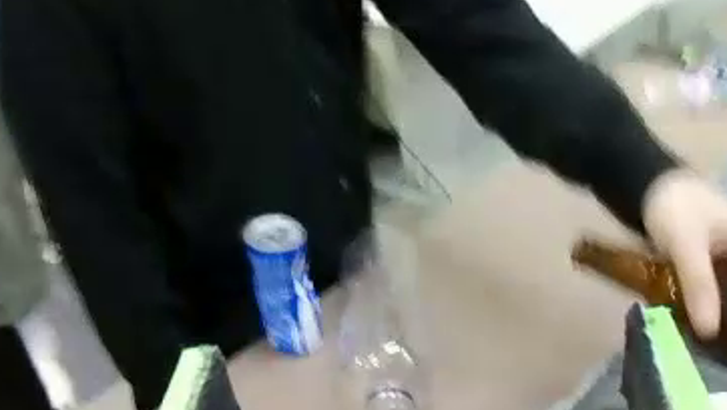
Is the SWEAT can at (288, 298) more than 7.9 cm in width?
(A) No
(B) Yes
A
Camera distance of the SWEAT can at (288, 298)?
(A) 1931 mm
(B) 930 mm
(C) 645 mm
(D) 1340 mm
C
